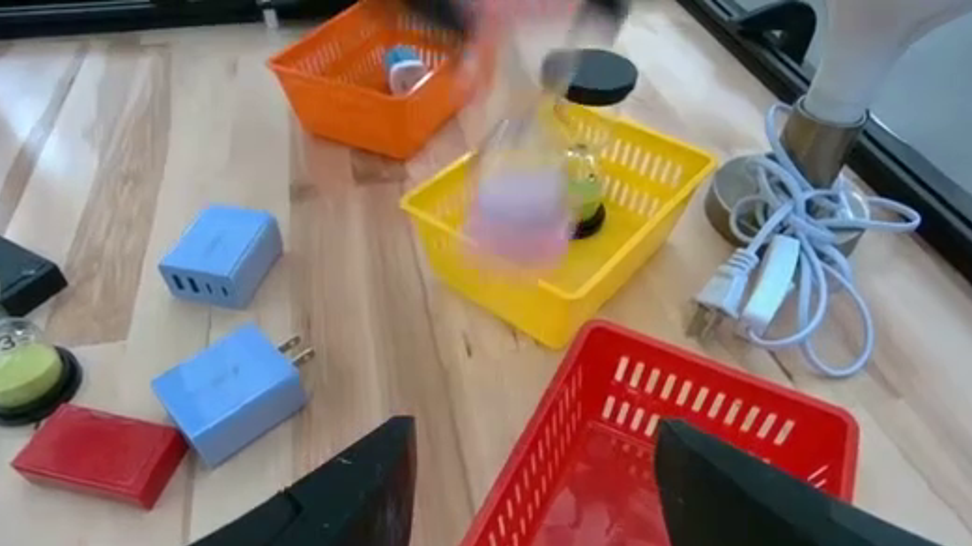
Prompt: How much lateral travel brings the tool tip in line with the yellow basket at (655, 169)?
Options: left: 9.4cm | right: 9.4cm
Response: right: 9.4cm

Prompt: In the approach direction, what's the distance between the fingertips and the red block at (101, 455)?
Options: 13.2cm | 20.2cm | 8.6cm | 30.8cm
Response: 13.2cm

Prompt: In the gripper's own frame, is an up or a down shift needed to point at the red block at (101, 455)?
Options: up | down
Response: down

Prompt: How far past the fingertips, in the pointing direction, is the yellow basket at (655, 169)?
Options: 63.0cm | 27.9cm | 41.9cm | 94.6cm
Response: 27.9cm

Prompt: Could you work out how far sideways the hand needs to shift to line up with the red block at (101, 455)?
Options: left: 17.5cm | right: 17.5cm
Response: left: 17.5cm

